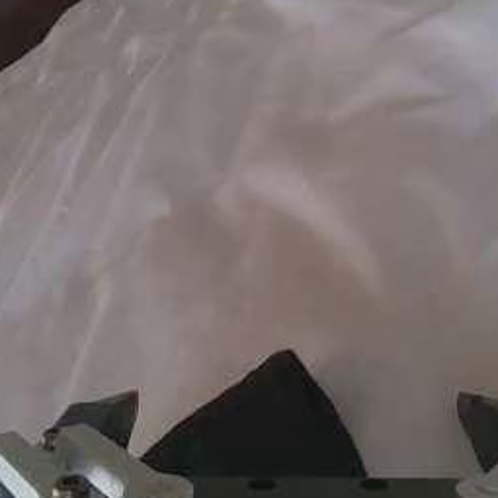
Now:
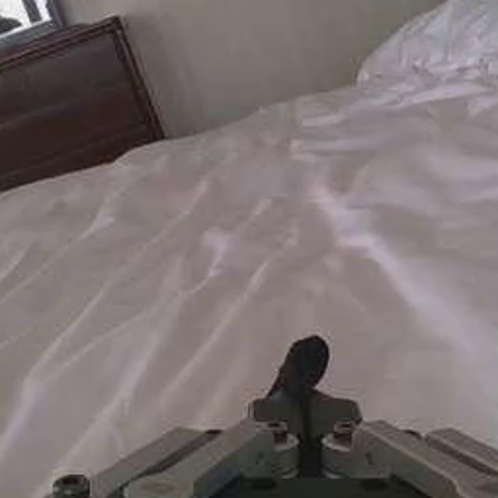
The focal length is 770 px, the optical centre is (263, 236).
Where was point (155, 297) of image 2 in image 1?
[86, 109]
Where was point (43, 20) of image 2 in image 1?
out of view
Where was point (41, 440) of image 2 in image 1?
[14, 242]
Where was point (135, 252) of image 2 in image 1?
[70, 88]
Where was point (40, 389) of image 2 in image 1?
[7, 212]
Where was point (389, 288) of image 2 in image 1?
[266, 9]
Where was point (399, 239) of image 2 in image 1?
out of view
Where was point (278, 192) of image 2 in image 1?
out of view
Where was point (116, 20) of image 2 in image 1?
out of view
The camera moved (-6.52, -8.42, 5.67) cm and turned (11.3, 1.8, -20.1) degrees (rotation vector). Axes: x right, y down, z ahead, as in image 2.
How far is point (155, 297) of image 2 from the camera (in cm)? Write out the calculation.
In image 1: (86, 109)
Lens distortion: small
Without the rotation = (86, 109) rotated by (-11.3, -1.8, 20.1) degrees = (92, 202)
Disparity in y = 202 - 297 = -95 px
Pixels from centre = 202 - 236 = -34 px
Depth = (focal length * move down - pixels from centre * move ahead) / disparity = (770 * (-8.42) - (-34) * 5.67) / (-95) = (-6483.4 - (-192.78)) / (-95) = -6290.62 / (-95) = 66.2 cm
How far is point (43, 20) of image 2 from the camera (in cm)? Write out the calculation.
In image 1: out of view, so can't triangulate
Depth by eye ~ 320.5 cm
